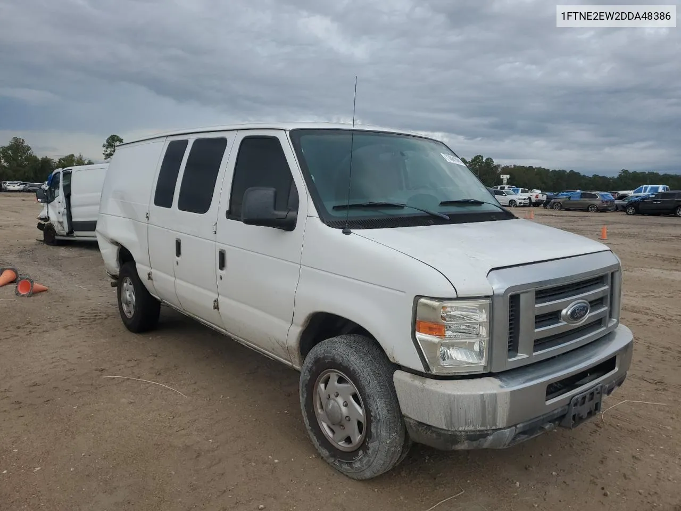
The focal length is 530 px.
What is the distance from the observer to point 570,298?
9.63ft

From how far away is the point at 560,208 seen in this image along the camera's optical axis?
138ft

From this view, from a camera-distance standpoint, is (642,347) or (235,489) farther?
(642,347)

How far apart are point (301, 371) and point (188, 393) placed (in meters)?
1.47

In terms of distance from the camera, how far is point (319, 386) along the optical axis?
131 inches

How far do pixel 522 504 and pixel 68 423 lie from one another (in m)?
3.15

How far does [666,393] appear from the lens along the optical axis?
15.1ft

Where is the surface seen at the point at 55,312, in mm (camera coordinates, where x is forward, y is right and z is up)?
(7137, -3809, -757)

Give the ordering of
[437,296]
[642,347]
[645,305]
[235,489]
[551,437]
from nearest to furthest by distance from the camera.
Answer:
[437,296], [235,489], [551,437], [642,347], [645,305]

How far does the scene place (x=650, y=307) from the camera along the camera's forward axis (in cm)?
781

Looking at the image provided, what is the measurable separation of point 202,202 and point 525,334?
9.17 feet

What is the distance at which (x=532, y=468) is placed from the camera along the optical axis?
342cm

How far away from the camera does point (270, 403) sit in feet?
14.1

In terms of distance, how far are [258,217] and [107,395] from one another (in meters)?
2.26

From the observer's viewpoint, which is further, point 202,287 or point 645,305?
point 645,305

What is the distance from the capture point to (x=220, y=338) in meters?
5.93

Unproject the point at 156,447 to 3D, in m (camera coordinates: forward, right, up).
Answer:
(3.58, -1.23, -1.29)

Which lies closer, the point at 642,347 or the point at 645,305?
the point at 642,347

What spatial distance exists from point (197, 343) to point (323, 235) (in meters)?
3.08

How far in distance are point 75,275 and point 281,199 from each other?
26.0ft

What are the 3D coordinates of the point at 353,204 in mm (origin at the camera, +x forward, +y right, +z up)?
(3438, 81, 327)

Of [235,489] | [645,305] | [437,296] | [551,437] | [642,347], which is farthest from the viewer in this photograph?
[645,305]

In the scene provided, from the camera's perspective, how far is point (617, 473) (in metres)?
3.36
